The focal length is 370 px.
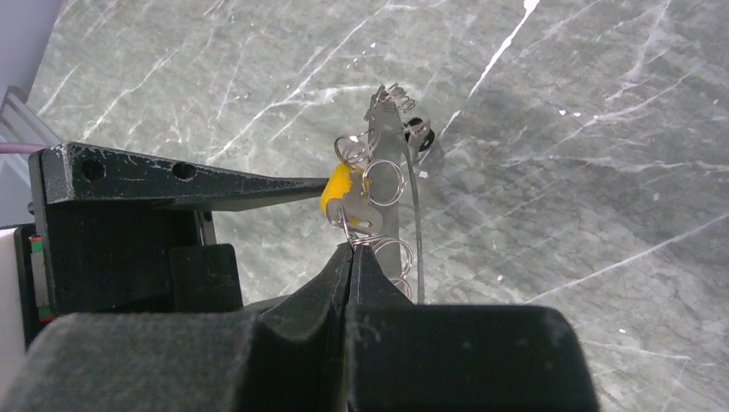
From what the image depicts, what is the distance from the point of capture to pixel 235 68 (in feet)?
1.291

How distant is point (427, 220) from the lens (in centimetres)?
33.7

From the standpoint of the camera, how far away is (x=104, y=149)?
0.459 feet

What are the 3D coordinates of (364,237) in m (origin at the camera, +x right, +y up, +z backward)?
(-0.003, -0.015, -0.168)

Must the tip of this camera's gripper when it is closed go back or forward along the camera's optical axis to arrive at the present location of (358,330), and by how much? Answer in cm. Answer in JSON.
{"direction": "back", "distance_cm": 11.7}

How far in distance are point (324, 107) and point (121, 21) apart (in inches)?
11.62

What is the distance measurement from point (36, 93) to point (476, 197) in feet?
1.960

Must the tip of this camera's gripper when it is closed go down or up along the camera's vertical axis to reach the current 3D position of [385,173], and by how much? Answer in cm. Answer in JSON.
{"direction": "up", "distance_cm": 3.4}

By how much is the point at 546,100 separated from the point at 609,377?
22.9 cm

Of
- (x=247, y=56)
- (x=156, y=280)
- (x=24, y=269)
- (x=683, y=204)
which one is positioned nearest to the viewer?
(x=24, y=269)

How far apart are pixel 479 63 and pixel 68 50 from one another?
517mm

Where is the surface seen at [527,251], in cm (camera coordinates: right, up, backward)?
(13.1, -4.0, -31.1)

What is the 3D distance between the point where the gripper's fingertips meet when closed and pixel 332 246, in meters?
0.226

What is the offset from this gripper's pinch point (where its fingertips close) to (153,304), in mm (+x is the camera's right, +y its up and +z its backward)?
(-89, -25, -12)

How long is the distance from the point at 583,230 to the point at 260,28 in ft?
1.169

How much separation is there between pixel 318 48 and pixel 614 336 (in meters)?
0.361

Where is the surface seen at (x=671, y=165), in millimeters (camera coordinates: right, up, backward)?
(223, 29, -273)

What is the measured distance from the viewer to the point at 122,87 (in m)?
0.451

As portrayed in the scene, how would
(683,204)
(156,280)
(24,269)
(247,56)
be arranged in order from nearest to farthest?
(24,269) → (156,280) → (683,204) → (247,56)

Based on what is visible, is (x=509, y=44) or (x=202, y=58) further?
(x=202, y=58)

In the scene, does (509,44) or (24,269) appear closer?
(24,269)

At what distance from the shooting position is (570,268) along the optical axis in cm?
30.1

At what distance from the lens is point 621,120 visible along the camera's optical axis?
281mm

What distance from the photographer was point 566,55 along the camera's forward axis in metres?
0.290

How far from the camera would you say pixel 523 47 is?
0.300m

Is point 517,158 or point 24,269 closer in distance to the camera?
point 24,269

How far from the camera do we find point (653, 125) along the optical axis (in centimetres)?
27.5
